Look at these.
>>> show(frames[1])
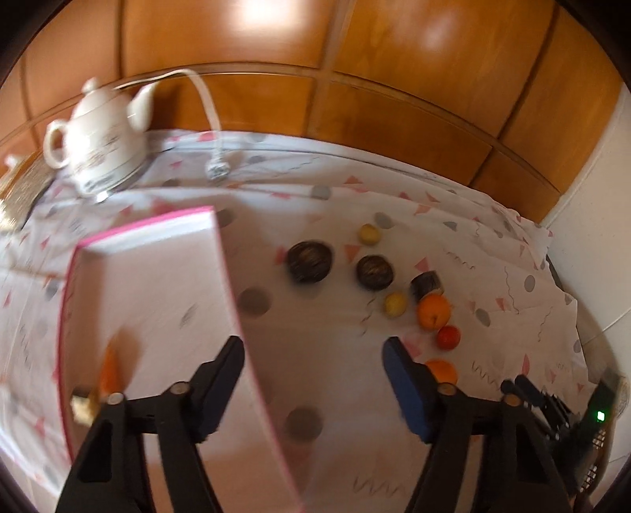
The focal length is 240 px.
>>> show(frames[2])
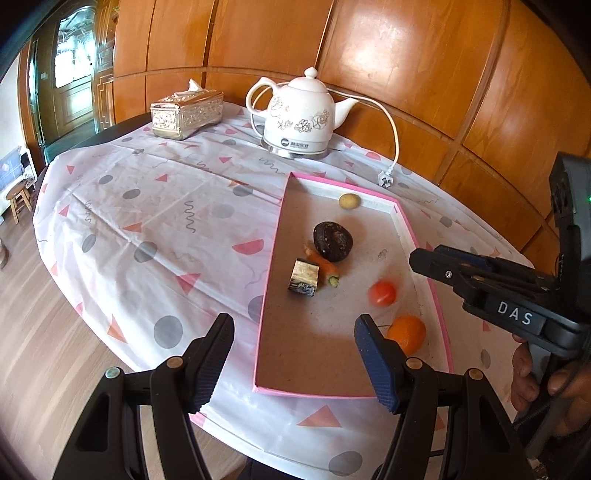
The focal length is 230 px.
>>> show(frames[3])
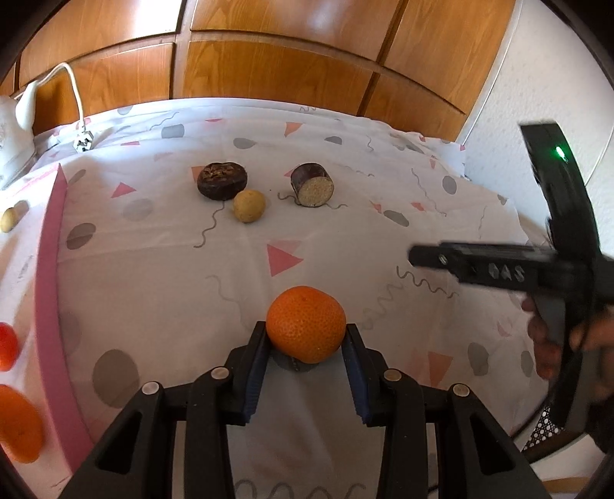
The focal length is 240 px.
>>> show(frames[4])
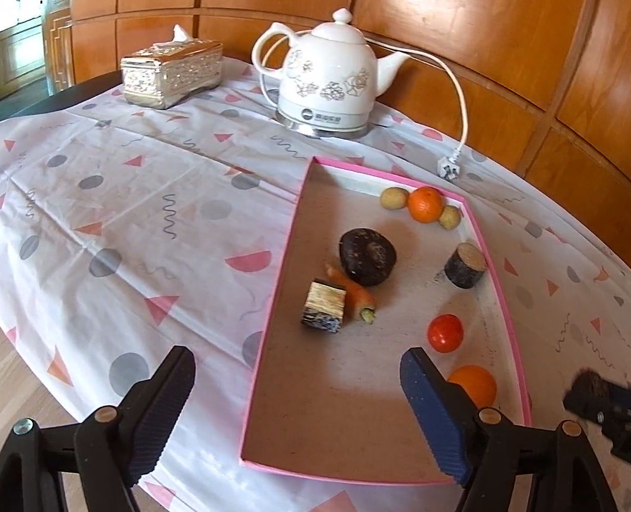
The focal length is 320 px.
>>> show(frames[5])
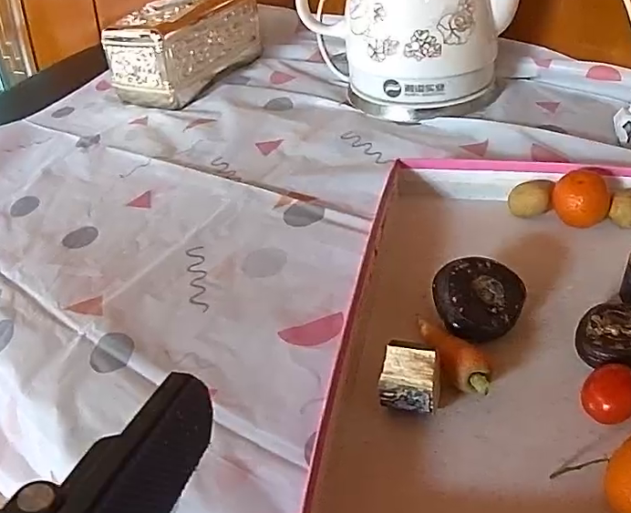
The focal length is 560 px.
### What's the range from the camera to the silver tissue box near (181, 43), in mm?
572 mm.

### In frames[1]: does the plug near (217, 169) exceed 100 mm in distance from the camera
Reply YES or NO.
YES.

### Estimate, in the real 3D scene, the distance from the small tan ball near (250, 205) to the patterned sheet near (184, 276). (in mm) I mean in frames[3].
72 mm.

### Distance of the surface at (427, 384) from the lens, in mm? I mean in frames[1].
74 mm.

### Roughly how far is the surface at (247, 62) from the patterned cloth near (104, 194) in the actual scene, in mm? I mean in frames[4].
490 mm.

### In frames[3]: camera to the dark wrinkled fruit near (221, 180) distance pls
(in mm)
177 mm.

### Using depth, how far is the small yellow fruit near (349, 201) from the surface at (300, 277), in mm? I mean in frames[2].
178 mm.

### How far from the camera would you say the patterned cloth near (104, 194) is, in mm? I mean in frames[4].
277 mm.

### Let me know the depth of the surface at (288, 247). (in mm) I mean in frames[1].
272 mm.

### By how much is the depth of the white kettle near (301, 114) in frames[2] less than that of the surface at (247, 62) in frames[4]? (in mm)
223 mm.

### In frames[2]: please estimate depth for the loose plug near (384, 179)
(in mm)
424 mm.

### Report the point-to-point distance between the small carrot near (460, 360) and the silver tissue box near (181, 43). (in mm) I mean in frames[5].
476 mm.

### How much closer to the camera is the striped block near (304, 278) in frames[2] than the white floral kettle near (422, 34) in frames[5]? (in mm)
248 mm.

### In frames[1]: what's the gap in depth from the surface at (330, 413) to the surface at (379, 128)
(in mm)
190 mm.

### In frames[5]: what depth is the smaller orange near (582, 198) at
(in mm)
331 mm.

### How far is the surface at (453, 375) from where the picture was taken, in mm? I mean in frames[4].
181 mm.

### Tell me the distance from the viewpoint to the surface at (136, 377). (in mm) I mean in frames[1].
155 mm.

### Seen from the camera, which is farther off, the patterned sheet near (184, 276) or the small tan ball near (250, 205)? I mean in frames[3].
The small tan ball.

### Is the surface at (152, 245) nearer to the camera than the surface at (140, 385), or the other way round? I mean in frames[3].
The surface at (140, 385).

